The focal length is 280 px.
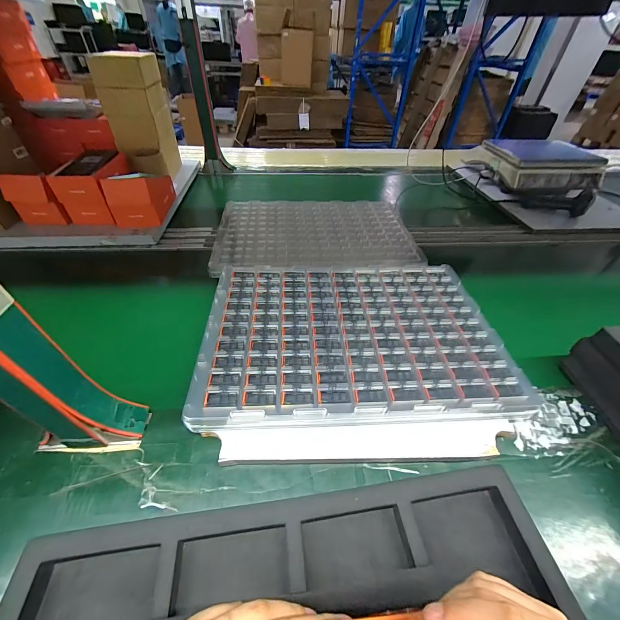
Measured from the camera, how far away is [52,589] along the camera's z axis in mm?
254

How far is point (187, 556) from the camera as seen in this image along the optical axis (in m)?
0.271

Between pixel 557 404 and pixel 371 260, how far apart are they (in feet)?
1.251

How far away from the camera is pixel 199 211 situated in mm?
1056

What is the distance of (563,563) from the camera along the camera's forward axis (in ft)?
0.958

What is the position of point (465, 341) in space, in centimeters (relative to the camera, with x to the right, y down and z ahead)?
(23.9, 4.9, 43.2)

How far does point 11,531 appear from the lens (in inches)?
11.42

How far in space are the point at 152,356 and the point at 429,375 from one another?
653mm

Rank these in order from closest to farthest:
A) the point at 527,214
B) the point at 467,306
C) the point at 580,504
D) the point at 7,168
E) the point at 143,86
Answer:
the point at 580,504
the point at 467,306
the point at 7,168
the point at 143,86
the point at 527,214

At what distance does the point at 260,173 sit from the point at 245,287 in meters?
0.734

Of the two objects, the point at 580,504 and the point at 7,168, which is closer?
the point at 580,504

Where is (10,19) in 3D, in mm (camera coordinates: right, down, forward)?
(-721, -699, 678)

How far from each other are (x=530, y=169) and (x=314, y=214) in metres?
0.716

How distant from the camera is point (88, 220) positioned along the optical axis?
26.50 inches

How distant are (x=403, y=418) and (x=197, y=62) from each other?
1.078 m

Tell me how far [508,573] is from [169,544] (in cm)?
32.8

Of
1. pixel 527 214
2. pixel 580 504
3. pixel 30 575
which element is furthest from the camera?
pixel 527 214

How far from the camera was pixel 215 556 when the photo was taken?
274 mm

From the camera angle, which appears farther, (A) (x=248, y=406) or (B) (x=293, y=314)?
(B) (x=293, y=314)

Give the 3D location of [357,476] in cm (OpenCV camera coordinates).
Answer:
(5.7, 19.9, 33.6)

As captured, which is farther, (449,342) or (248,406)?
(449,342)

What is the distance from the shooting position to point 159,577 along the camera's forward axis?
248mm

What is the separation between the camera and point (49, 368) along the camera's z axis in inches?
10.51
